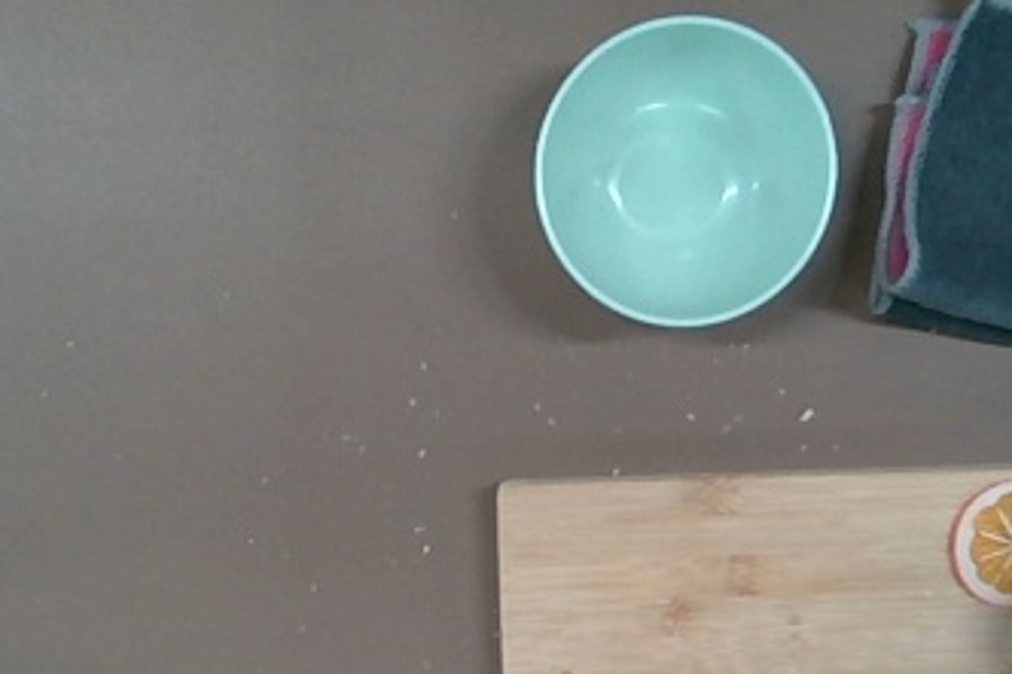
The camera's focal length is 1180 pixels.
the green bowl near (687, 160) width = 119 millimeters
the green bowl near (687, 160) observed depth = 500 millimeters
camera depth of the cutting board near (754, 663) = 542 millimeters
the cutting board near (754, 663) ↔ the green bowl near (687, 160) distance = 226 millimeters
